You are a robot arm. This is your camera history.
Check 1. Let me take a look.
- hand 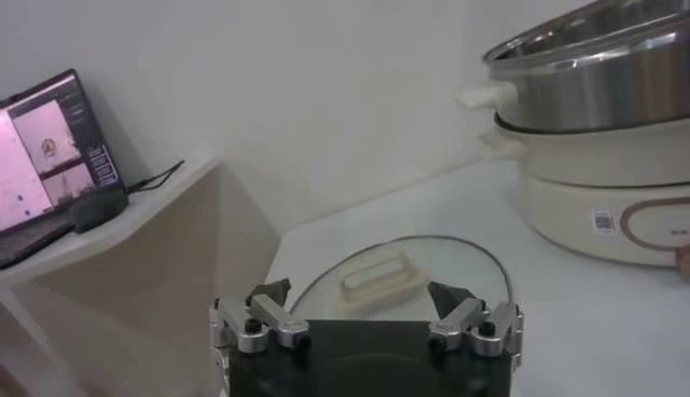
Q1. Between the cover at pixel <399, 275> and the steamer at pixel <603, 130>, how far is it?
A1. approx 0.237 m

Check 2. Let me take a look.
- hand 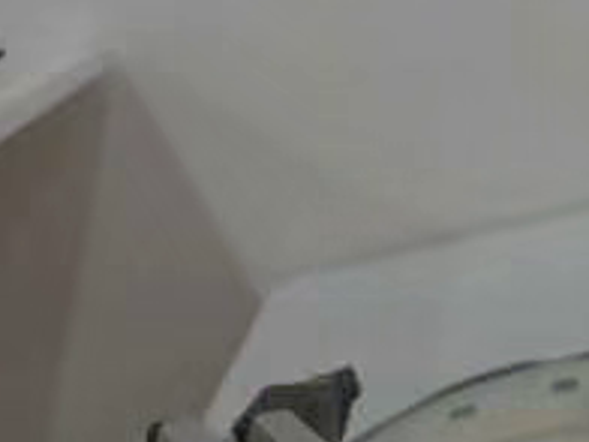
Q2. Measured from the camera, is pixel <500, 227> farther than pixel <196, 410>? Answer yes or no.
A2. No.

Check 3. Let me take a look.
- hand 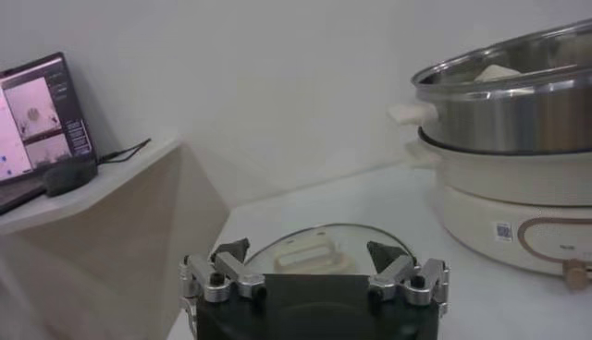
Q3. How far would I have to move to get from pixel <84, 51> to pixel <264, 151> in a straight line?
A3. Straight line: 0.457 m.

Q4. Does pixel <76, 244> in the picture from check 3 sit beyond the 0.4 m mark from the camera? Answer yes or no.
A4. Yes.

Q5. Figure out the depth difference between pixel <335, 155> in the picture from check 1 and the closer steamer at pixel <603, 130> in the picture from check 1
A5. 0.433 m, approximately.

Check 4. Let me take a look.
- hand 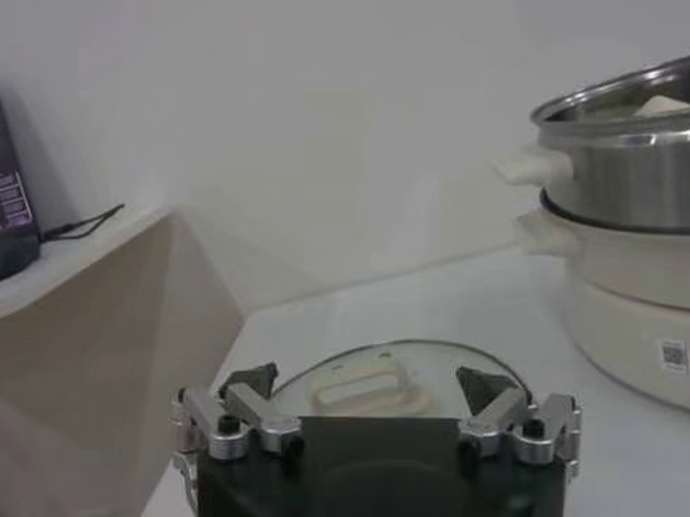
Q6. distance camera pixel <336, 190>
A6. Close to 0.681 m.

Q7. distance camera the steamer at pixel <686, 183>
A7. Approximately 0.256 m.

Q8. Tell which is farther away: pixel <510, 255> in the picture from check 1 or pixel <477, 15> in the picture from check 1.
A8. Pixel <477, 15> in the picture from check 1, by depth.

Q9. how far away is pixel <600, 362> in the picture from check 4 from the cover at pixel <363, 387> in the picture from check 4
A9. Estimated: 0.198 m.

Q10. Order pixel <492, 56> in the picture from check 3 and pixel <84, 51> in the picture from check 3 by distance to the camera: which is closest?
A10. It looks like pixel <492, 56> in the picture from check 3 is nearer.

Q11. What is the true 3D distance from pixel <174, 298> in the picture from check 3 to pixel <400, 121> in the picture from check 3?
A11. That's roughly 0.845 m.

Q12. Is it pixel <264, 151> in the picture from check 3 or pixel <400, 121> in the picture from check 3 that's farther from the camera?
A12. That's pixel <264, 151> in the picture from check 3.

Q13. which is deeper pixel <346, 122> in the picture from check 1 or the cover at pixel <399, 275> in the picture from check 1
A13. That's pixel <346, 122> in the picture from check 1.

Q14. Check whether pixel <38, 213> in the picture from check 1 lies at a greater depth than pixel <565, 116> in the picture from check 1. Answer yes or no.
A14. Yes.

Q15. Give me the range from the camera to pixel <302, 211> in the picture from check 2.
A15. It's 0.760 m away.

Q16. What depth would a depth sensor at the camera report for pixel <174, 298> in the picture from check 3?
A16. It's about 0.895 m away.

